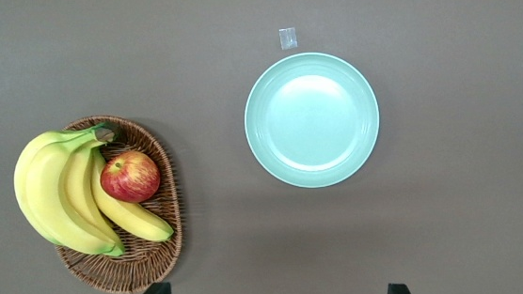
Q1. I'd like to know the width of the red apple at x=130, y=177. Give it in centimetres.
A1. 7.6 cm

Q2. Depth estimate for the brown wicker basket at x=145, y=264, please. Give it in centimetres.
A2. 57.6 cm

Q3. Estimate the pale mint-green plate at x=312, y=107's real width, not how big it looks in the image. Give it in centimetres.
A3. 19.7 cm

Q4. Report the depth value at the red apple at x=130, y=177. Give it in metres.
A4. 0.515 m

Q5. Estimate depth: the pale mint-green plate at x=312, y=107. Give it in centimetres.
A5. 55.2 cm

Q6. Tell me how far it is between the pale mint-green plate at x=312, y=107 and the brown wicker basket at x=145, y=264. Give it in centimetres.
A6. 36.2 cm

